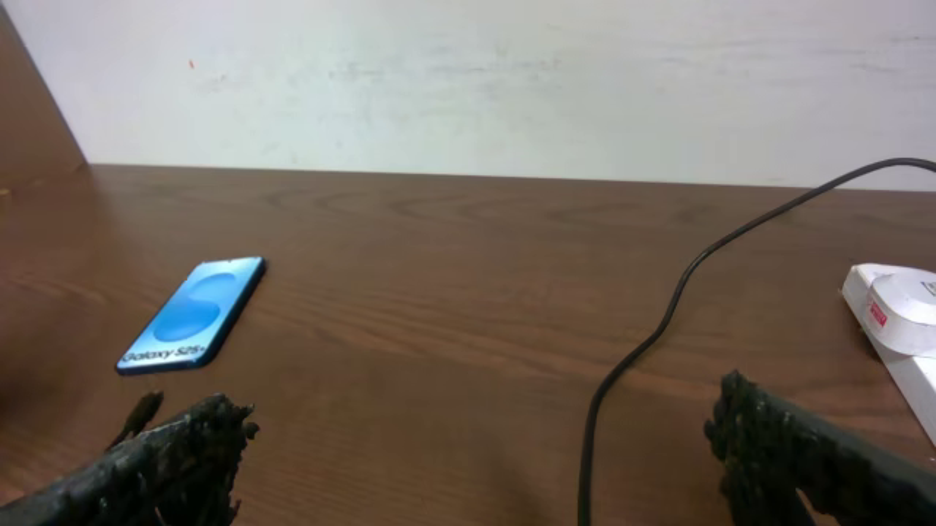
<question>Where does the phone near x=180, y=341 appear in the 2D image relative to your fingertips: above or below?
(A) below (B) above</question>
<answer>(B)</answer>
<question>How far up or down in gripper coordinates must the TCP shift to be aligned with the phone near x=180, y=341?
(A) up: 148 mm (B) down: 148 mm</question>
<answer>(B)</answer>
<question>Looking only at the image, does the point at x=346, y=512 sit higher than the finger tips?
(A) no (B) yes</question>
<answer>(A)</answer>
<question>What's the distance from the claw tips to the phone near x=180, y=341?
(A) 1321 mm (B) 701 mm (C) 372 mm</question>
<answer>(C)</answer>
